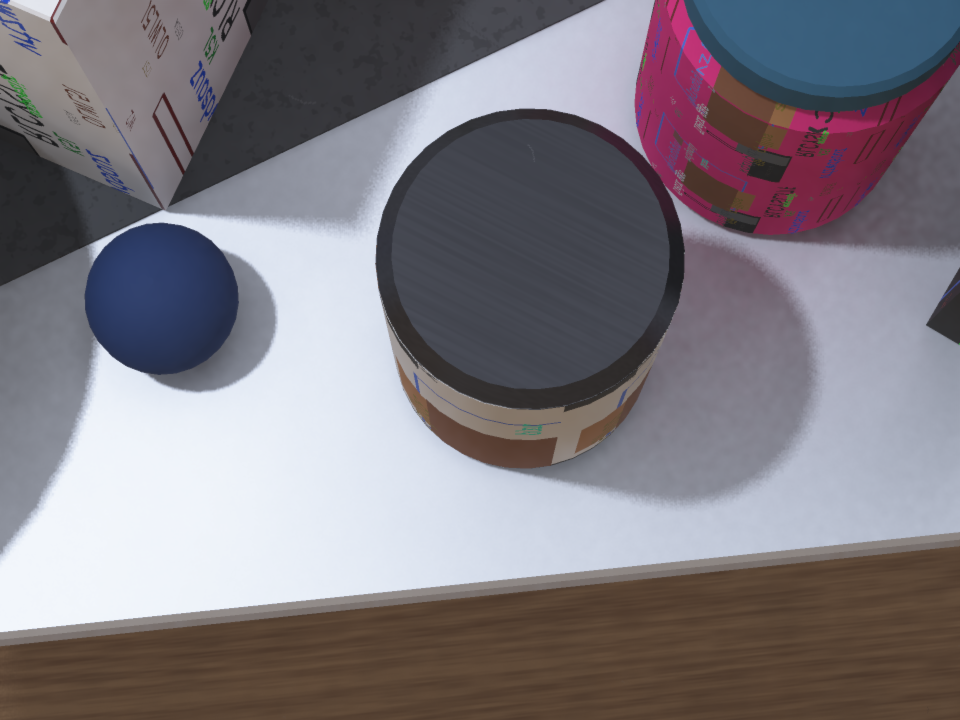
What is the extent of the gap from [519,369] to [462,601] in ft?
2.738

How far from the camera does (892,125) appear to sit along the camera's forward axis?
1.615 ft

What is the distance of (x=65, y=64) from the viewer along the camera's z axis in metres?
0.468

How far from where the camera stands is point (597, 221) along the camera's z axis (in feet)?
1.558

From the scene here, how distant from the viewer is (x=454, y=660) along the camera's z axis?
50.43 inches

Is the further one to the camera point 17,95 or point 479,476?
point 479,476

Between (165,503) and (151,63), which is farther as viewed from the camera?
(165,503)

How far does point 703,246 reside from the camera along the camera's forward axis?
0.587m

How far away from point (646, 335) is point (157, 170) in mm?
165

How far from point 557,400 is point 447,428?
0.249 feet

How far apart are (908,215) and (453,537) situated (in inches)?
6.46

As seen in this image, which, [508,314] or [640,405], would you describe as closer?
[508,314]

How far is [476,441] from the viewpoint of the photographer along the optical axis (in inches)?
21.09

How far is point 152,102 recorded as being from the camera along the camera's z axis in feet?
1.737

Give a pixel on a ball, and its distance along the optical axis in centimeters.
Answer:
(161, 298), 54.1 centimeters

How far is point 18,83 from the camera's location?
0.509 metres

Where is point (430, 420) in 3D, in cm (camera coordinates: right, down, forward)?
(-1.4, 1.7, 55.2)

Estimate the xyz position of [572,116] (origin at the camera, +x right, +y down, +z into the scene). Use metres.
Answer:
(0.022, -0.059, 0.483)
